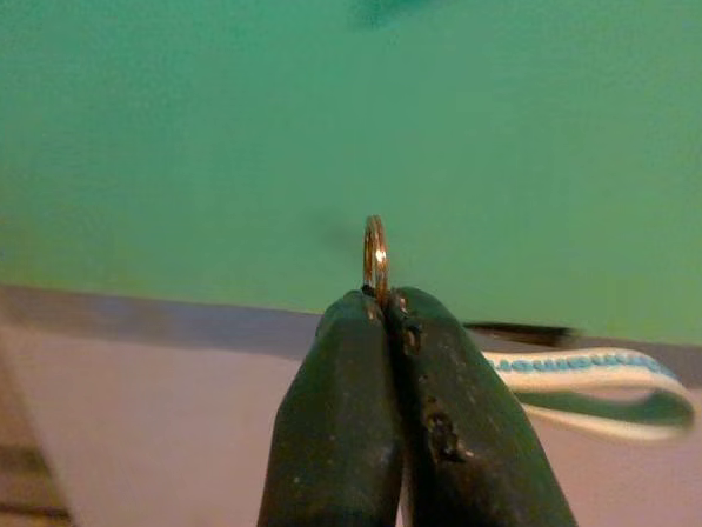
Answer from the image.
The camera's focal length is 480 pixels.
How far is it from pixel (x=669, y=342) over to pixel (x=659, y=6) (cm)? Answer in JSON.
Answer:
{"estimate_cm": 15.5}
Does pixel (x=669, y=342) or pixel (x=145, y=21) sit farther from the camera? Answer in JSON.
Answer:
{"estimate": "pixel (x=669, y=342)"}
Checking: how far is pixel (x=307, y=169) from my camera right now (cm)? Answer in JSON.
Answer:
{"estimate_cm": 21.4}
